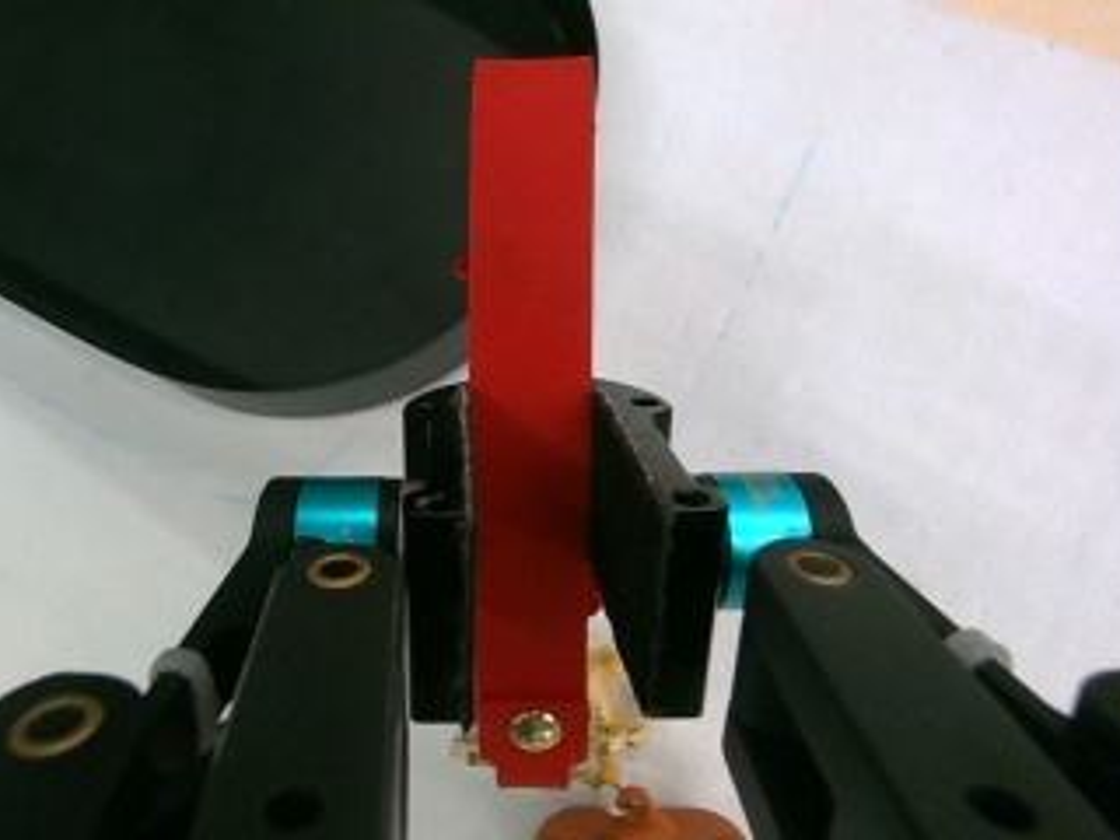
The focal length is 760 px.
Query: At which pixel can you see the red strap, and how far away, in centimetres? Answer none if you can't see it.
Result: (526,421), 9.5 centimeters
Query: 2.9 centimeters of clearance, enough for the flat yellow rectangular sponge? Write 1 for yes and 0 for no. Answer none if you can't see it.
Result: none
